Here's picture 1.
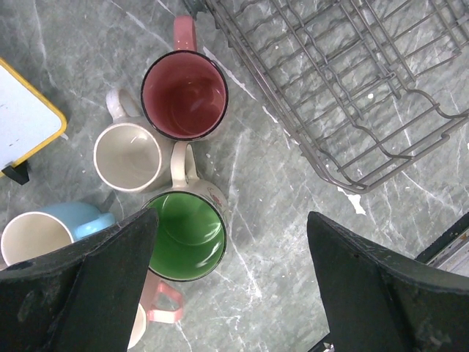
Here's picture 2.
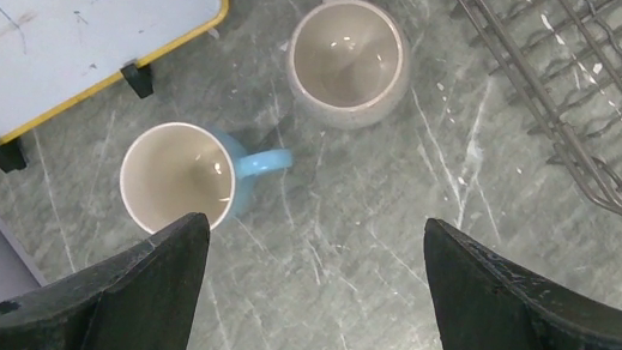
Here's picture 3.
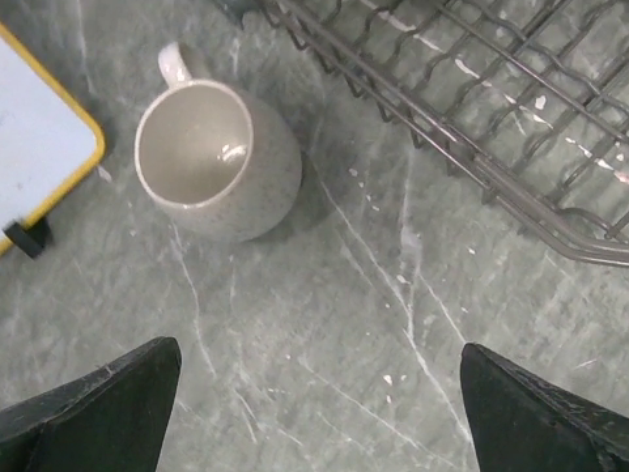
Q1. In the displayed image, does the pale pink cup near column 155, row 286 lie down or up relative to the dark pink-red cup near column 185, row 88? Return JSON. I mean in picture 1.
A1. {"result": "down"}

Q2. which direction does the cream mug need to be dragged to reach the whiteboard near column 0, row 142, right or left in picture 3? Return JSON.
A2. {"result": "left"}

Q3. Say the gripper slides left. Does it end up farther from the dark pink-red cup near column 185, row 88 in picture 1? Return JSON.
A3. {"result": false}

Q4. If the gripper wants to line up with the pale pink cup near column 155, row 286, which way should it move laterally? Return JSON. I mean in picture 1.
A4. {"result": "left"}

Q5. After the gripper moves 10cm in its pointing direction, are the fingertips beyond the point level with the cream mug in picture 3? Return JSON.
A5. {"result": false}

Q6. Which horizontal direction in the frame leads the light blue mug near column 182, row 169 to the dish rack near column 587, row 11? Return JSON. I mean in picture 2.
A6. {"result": "right"}

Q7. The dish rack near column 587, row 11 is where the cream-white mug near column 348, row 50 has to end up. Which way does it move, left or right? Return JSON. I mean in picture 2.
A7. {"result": "right"}

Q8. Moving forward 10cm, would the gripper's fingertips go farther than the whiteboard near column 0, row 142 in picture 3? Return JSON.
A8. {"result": false}

